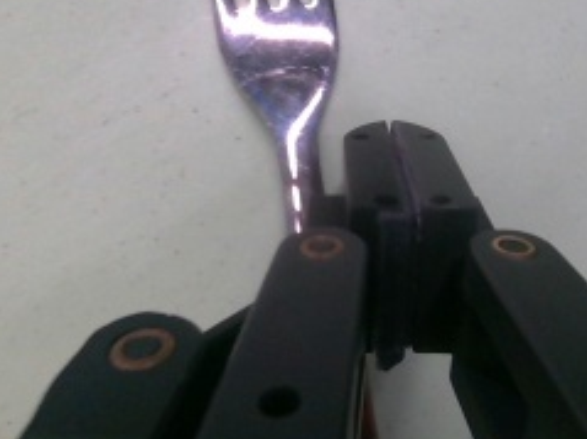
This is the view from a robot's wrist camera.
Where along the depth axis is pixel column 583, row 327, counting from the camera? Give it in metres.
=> 0.060 m
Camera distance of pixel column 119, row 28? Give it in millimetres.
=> 107 mm
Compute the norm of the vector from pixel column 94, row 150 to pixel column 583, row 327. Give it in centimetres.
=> 8.9 cm
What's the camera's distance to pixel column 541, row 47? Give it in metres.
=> 0.112 m
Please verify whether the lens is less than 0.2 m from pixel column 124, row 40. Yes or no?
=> yes
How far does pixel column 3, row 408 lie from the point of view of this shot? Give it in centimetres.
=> 10.2 cm
